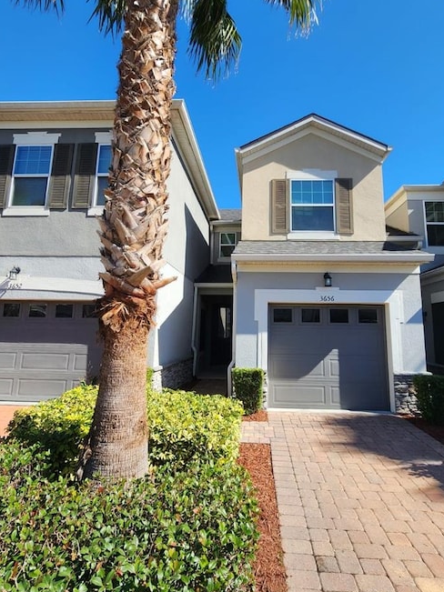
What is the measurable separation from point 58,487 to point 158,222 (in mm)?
2474

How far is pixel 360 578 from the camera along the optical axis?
3000 millimetres

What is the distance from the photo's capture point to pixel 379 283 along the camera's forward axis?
332 inches

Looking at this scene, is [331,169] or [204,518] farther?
[331,169]

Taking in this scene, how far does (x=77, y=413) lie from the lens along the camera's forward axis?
4.89 metres

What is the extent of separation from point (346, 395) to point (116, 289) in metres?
7.02

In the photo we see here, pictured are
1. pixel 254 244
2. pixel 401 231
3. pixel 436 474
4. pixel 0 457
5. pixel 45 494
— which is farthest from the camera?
pixel 401 231

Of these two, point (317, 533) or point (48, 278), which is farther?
point (48, 278)

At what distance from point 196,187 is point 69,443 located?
11051mm

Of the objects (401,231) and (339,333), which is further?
(401,231)

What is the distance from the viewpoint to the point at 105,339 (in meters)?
3.37

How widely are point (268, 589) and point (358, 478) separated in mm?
2551

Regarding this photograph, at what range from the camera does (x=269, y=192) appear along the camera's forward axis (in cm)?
999

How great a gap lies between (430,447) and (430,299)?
22.3ft

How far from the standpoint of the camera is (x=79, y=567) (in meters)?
1.89

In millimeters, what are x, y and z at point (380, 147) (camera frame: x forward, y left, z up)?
(9537, -4717, 4400)

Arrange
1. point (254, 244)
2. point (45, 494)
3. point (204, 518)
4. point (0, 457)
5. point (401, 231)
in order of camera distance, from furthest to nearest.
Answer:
point (401, 231) → point (254, 244) → point (0, 457) → point (45, 494) → point (204, 518)

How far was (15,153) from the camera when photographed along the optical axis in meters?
9.62

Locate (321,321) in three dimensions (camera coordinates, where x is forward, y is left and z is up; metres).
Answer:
(8.69, -2.63, -0.65)

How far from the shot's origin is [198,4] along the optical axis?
5.97m

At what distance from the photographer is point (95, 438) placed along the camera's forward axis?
335 centimetres

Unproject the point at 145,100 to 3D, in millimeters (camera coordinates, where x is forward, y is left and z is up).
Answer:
(3474, 782, 2023)

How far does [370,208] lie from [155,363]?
746cm
